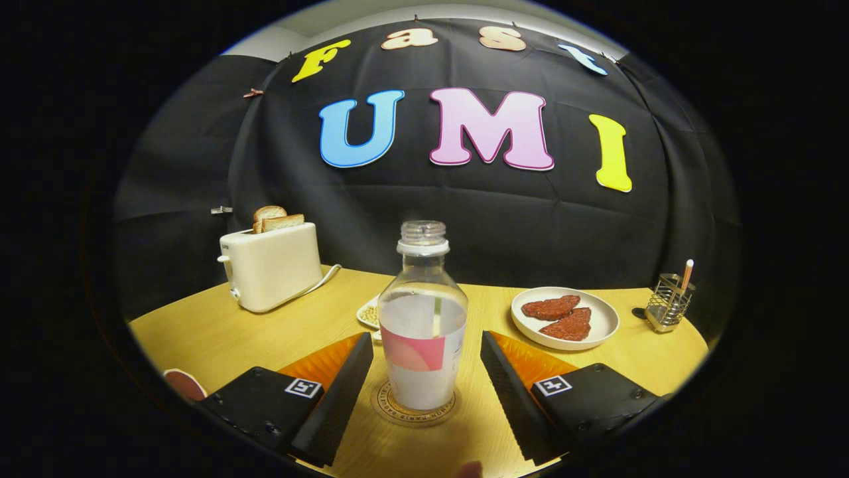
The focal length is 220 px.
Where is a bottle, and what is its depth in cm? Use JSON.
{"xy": [422, 318], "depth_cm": 11.3}
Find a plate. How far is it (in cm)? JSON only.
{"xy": [601, 326], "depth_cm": 25.5}
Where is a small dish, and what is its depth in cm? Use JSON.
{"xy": [368, 311], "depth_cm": 33.3}
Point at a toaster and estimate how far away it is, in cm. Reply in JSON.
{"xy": [272, 265], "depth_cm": 33.1}
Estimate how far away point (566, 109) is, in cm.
41.5
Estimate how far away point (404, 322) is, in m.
0.114
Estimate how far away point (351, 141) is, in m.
0.574
